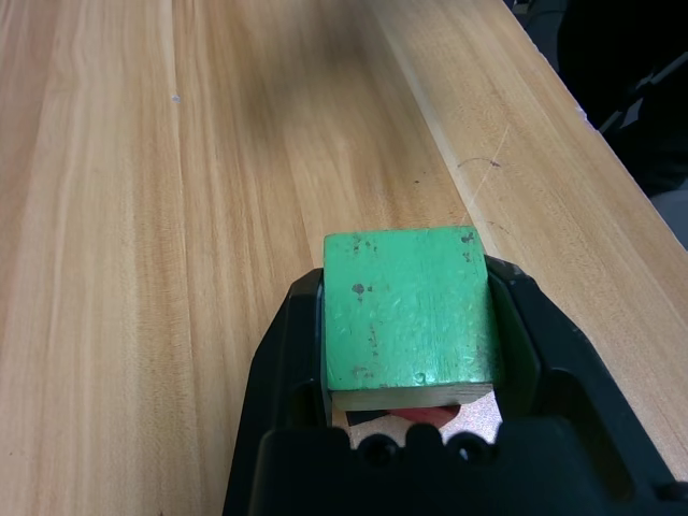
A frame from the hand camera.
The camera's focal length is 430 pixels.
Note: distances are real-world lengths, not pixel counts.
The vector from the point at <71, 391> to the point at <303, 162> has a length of 14.5 centimeters.
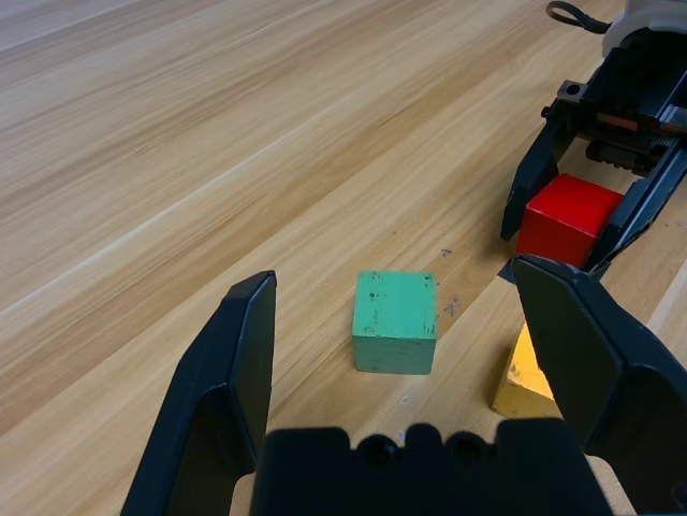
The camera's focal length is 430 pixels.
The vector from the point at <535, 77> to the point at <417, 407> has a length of 33.7 centimeters.
